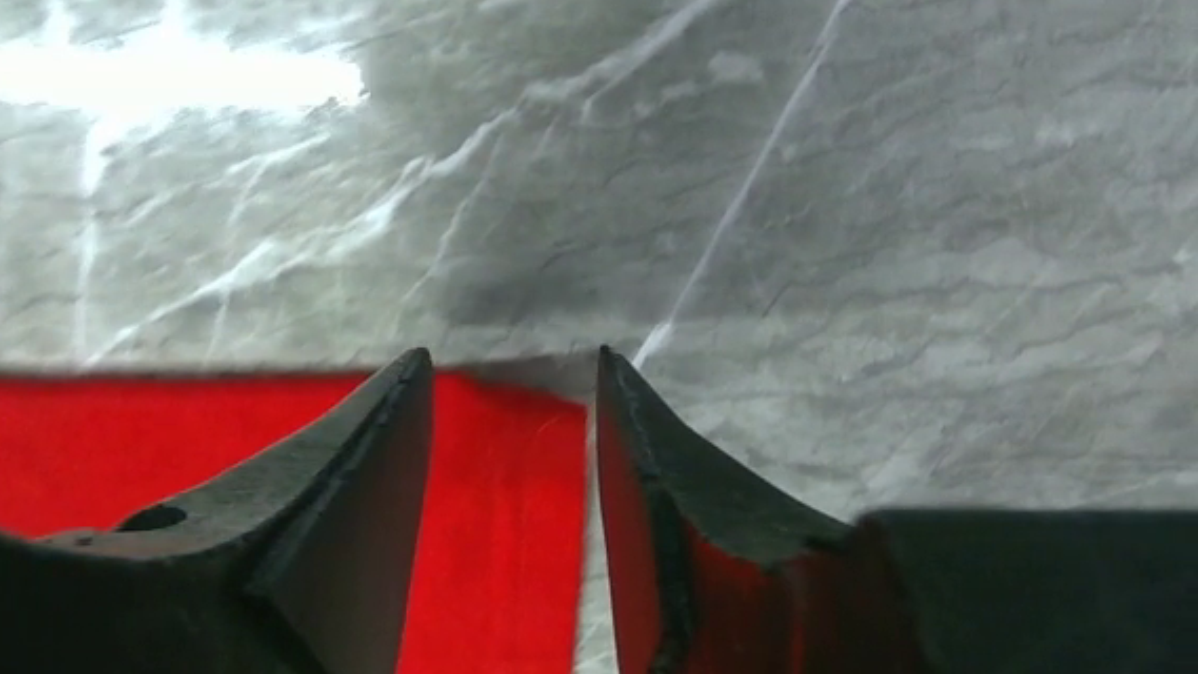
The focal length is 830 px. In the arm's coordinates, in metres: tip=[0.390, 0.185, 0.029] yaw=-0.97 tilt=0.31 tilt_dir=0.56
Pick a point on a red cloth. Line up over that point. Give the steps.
Red cloth: pixel (34, 458)
Where the gripper would land: (513, 323)
Offset right in the picture ≈ -0.106 m
Offset up in the picture ≈ -0.034 m
Picture right, in the arm's axes = (cos(yaw), sin(yaw)) = (cos(-0.97), sin(-0.97)) = (0.565, -0.825)
Picture up, in the arm's axes = (-sin(yaw), cos(yaw)) = (0.825, 0.565)
Move = offset right × picture right + offset up × picture up = -0.106 × (0.565, -0.825) + (-0.034) × (0.825, 0.565) = (-0.088, 0.068) m
Target = tip + move = (0.390, 0.185) + (-0.088, 0.068) = (0.302, 0.253) m
Length of the move = √((-0.088)² + 0.068²) = 0.111 m
Already lined up (within 0.02 m)? 0.111 ≥ 0.02, so no
